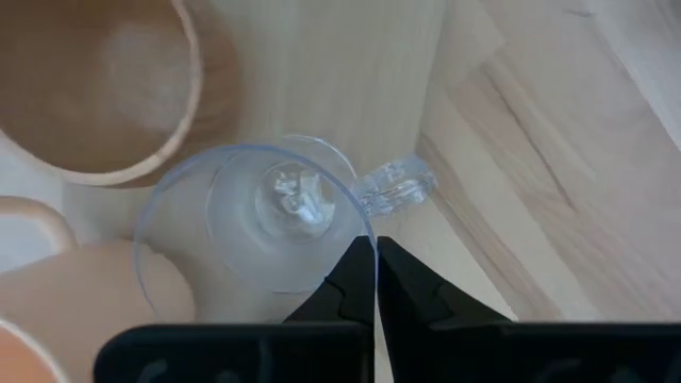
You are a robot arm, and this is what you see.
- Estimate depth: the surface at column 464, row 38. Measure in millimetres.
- Approximately 209 mm.
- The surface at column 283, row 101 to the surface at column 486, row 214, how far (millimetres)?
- Approximately 146 mm.
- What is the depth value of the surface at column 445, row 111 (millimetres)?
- Approximately 217 mm.
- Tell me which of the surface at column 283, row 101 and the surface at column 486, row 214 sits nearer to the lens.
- The surface at column 283, row 101.
